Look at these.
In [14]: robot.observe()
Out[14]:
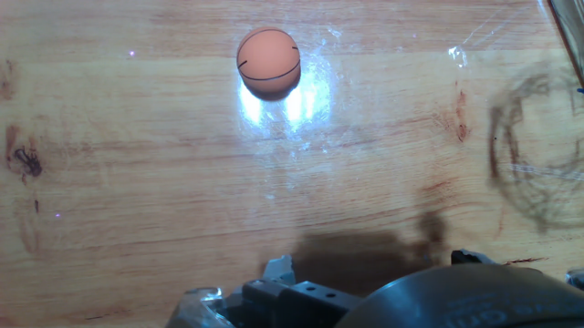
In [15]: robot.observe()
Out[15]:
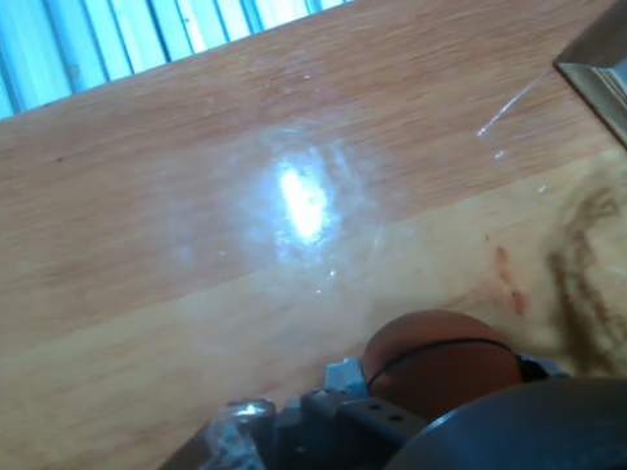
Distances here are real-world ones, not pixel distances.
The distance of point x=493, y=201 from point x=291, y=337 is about 175 mm.
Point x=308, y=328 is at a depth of 424 mm.
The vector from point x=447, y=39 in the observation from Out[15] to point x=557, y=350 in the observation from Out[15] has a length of 238 mm.
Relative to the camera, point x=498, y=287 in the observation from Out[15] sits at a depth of 421 mm.
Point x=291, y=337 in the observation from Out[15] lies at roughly 424 mm from the camera.
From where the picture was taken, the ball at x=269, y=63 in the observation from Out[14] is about 368 mm away.
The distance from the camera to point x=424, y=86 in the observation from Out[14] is 423 mm.
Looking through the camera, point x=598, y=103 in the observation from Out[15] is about 413 mm away.
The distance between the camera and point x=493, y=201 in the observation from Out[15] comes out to 424 mm.
